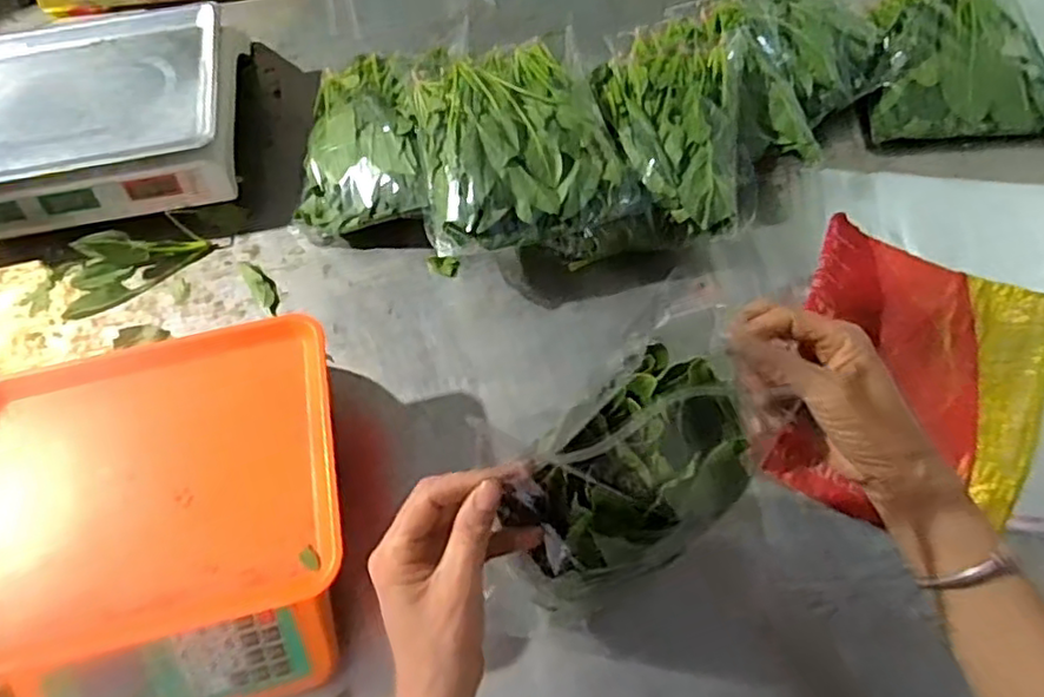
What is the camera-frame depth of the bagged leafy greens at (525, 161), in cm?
73.4
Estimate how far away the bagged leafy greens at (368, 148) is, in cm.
82.1
